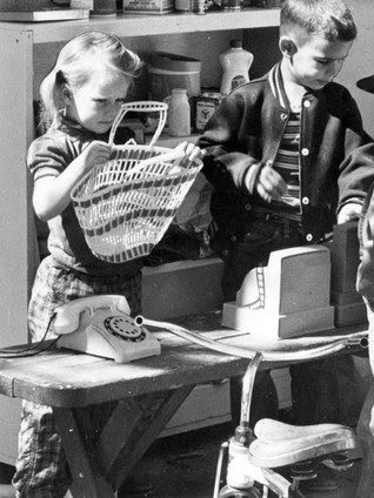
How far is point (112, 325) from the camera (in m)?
5.789
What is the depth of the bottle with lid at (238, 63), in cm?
759.8
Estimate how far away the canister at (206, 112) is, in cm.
730.4
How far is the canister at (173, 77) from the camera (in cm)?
732.1
